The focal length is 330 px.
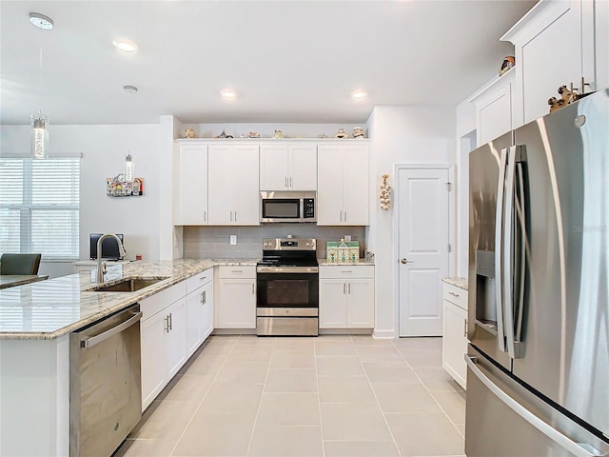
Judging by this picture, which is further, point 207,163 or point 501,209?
point 207,163

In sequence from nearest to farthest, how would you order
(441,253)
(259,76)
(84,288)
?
1. (84,288)
2. (259,76)
3. (441,253)

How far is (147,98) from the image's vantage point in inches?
142

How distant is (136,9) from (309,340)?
3.41 metres

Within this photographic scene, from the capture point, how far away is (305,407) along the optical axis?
2.39 m

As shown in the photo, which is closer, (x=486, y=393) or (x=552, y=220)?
(x=552, y=220)

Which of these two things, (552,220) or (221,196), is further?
(221,196)

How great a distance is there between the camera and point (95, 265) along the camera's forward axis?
13.8 feet

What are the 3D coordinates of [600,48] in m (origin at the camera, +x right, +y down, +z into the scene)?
(1.21, -0.74, 1.34)

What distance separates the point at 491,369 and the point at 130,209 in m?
4.57

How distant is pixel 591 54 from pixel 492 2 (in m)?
0.96

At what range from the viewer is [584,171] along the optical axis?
1019 millimetres

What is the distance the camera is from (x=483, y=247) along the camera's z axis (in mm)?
1586

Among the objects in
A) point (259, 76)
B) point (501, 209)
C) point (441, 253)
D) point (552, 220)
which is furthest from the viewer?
point (441, 253)

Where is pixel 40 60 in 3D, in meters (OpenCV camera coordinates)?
(-2.24, -1.42, 2.77)

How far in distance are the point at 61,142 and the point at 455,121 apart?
5.25 meters

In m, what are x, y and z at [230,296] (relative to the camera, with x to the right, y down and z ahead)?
(-0.90, 0.83, 3.97)

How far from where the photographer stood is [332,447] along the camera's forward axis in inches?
76.4

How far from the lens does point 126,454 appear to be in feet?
6.16

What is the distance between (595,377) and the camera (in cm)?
98

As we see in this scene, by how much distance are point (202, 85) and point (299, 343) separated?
293cm

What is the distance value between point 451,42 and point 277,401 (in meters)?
3.03

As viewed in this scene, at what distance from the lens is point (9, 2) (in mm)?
2035
